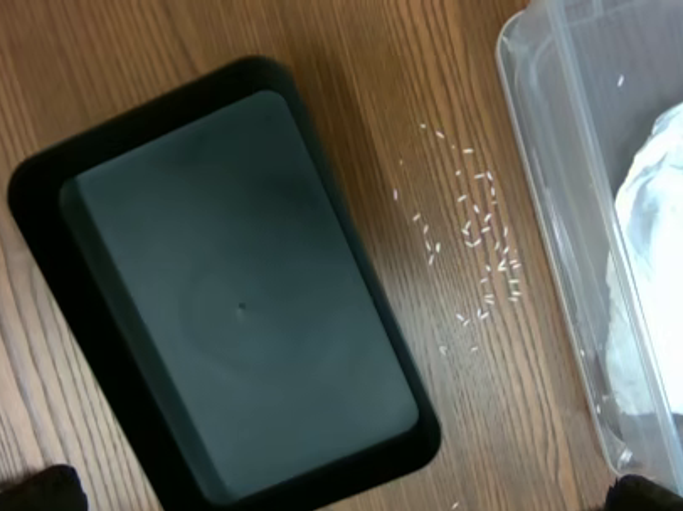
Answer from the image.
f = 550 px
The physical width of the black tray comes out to 0.193m.
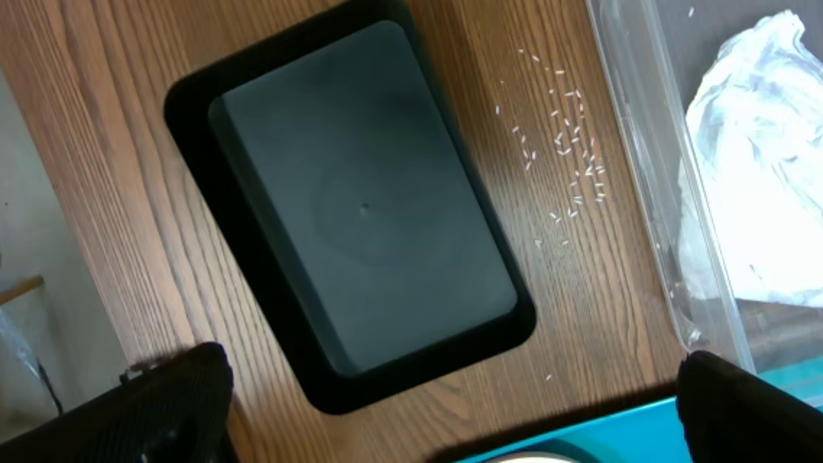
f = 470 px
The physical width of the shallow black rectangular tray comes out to 0.192m.
